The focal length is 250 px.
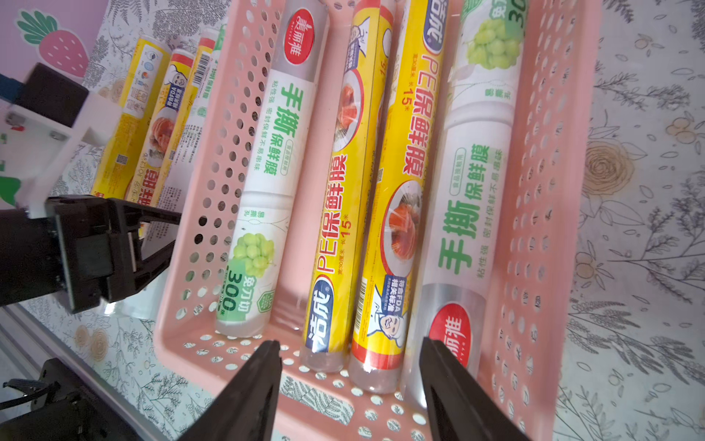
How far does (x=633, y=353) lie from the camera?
165 millimetres

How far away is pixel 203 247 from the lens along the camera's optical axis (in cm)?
21.7

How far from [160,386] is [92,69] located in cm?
49.7

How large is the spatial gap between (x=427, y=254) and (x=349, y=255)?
0.061m

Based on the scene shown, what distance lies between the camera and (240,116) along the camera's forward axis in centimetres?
23.1

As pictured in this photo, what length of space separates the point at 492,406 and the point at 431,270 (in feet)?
0.384

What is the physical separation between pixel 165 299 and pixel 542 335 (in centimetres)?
25.6

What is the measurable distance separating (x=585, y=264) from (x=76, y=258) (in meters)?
0.356

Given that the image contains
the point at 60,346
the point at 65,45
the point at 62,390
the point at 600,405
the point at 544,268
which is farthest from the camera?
the point at 65,45

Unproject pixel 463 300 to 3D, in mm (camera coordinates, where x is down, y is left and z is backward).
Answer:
(52, -76, -163)

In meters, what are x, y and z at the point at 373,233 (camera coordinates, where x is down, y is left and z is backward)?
(0.012, -0.021, -0.197)

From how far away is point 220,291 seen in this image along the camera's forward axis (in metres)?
0.229

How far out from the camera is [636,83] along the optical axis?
183 millimetres

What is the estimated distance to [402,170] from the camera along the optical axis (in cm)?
19.1

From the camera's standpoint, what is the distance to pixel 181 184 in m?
0.257

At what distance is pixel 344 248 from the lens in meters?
0.203

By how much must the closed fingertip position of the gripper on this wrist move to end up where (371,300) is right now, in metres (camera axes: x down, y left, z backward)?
(0.009, -0.017, -0.096)

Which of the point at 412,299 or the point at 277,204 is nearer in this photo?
the point at 412,299

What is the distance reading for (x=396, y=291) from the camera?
0.612 feet

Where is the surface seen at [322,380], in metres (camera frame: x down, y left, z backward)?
(0.115, 0.019, -0.186)

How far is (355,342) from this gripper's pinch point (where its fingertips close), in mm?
107

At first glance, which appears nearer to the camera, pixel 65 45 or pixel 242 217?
pixel 242 217

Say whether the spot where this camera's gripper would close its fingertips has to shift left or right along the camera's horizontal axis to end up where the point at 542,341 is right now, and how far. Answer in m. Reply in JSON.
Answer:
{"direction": "right", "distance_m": 0.097}

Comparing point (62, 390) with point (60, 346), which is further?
point (60, 346)

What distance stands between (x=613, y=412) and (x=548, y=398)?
102 millimetres

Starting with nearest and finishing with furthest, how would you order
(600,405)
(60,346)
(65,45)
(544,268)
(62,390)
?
1. (544,268)
2. (600,405)
3. (62,390)
4. (60,346)
5. (65,45)

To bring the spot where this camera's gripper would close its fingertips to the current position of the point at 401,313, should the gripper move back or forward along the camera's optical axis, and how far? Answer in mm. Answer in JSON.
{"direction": "forward", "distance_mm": 92}
